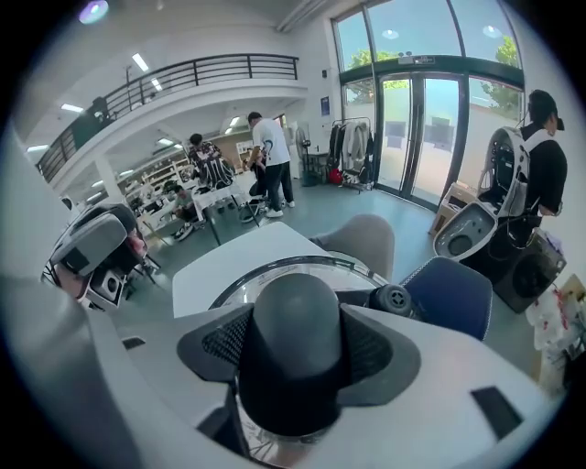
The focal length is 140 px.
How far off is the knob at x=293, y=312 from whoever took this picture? Approx. 97 mm
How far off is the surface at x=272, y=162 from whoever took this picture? Approx. 2189 mm
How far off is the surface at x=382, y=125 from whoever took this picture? Approx. 2427 mm
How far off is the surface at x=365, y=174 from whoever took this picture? Approx. 3104 mm
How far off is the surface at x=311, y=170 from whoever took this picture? Approx. 4332 mm
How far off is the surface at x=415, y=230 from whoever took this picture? Approx. 1972 mm
